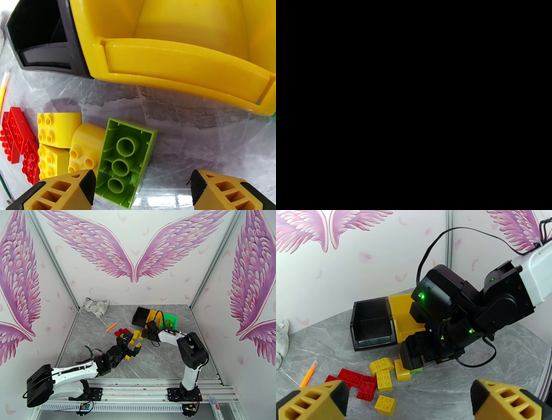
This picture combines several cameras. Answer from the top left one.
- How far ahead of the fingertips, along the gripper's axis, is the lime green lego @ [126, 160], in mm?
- Roughly 7 millimetres.
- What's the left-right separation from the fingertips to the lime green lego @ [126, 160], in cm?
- Something like 1.2 centimetres left.
